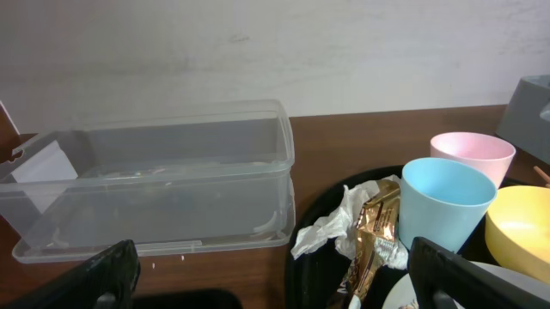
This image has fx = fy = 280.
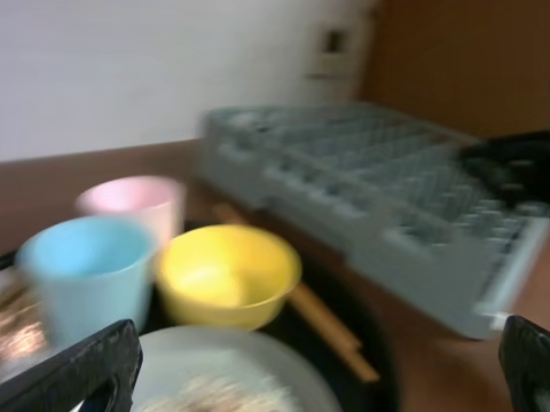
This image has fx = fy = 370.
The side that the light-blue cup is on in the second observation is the left.
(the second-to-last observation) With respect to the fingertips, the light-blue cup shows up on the right side of the frame.
